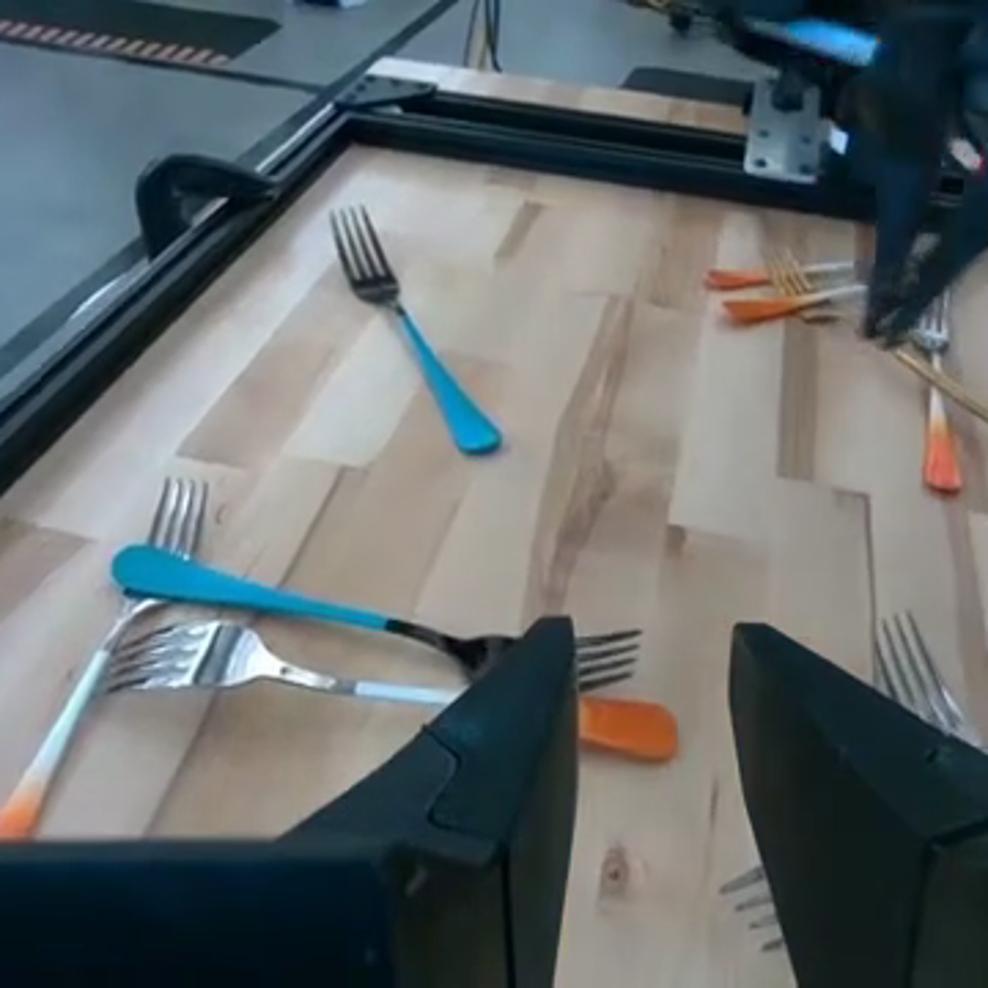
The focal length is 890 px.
If y grows downward from the top of the photo, does the orange handle located at (627,725) have a smaller y than the teal-handled fork located at (363,259)? Answer in JSON.

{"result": "no"}

Which of the teal-handled fork located at (363,259) or the orange handle located at (627,725) would a right-to-left scan of the image pass over second? Answer in JSON.

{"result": "the teal-handled fork"}

